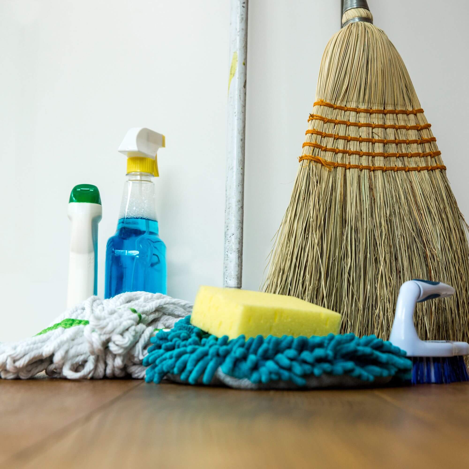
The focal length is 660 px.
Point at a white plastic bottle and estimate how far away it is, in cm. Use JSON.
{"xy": [83, 243], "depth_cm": 92.6}
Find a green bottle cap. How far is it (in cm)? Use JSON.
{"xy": [85, 194], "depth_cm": 93.2}
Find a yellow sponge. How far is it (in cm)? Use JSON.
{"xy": [259, 314], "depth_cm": 67.3}
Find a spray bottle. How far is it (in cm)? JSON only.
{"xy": [138, 222], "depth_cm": 97.3}
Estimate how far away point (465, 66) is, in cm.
111.8
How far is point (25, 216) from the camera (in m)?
1.078
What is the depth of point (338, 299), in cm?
90.1
